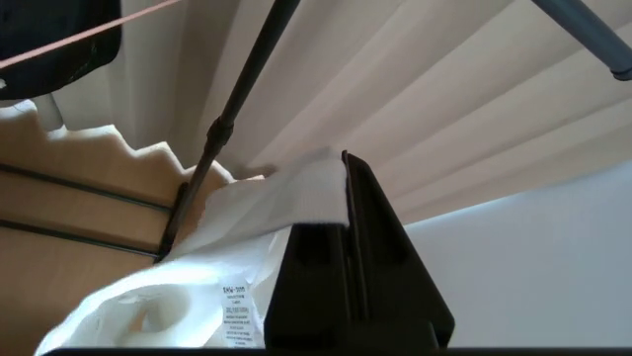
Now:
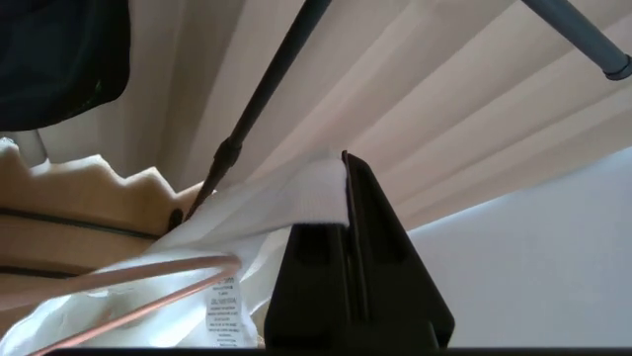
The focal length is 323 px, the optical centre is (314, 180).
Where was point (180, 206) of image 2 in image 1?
[187, 180]
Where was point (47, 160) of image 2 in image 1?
[64, 126]
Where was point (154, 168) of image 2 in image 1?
[165, 143]
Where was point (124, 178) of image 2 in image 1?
[136, 150]
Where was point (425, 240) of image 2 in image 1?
[426, 235]
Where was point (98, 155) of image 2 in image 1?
[112, 126]
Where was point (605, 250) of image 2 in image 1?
[613, 259]
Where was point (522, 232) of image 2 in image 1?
[528, 234]
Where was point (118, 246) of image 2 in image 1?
[130, 214]
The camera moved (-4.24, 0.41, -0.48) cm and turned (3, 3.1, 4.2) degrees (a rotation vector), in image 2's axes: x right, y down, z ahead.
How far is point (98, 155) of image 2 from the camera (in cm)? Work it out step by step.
Same point in image 1: (112, 126)
Lens distortion: small
With the camera's turn undone = (112, 126) rotated by (-3, -3.1, -4.2) degrees = (85, 158)
Parallax in x = 85 - 98 = -13 px
Pixels from centre = 85 - 314 = -229 px
Depth = (focal length × move right - pixels from centre × move ahead) / parallax = (323 × (-4.24) - (-229) × (-0.48)) / (-13) = (-1369.52 - 109.92) / (-13) = -1479.44 / (-13) = 113.8 cm
